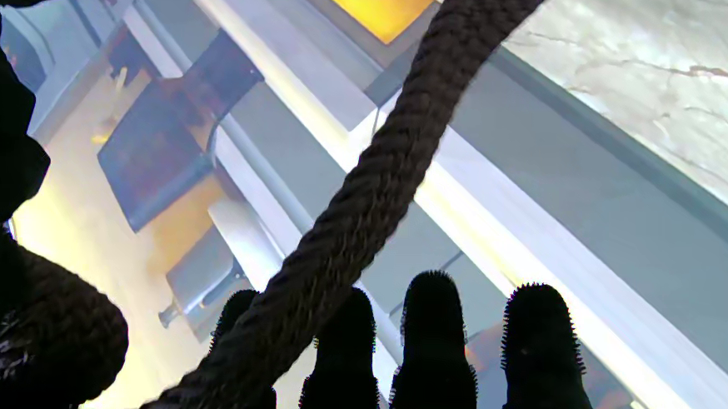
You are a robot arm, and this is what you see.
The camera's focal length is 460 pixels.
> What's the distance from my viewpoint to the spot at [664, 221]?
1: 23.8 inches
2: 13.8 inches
2
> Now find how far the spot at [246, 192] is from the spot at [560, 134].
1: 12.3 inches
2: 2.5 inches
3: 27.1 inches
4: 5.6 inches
1
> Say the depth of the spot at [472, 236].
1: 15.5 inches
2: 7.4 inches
1
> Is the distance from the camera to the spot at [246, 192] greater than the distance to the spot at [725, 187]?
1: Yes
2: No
1
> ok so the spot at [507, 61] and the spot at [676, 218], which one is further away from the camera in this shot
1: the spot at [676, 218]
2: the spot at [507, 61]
2
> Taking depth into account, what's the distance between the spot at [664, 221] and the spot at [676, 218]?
0.3 inches.
